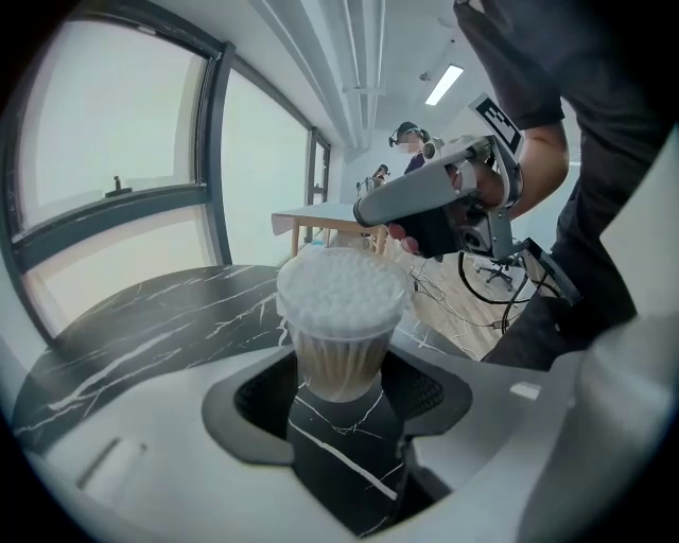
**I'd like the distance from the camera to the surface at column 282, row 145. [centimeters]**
132.1 cm

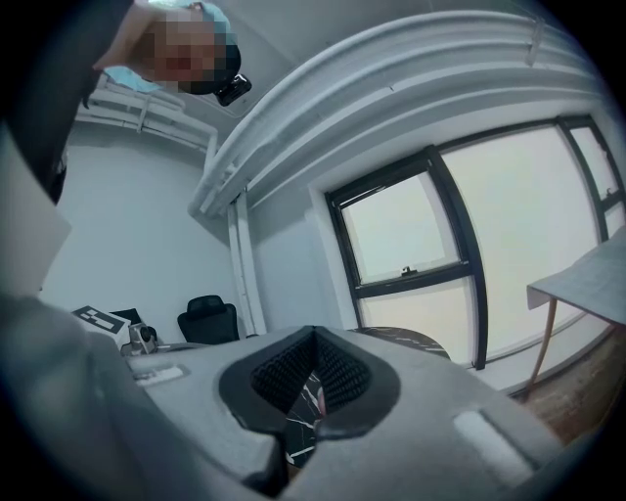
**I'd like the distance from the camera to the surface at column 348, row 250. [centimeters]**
117.2 cm

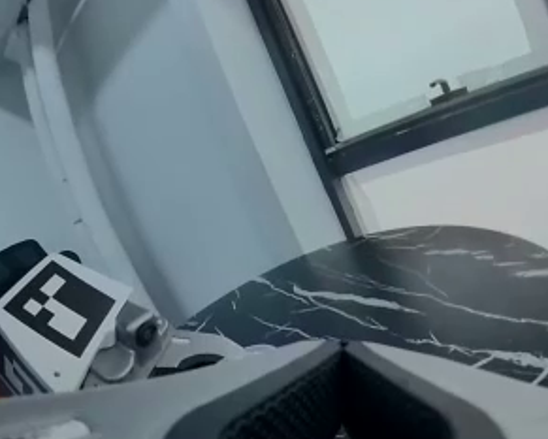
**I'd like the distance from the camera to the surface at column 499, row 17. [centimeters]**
52.0 cm

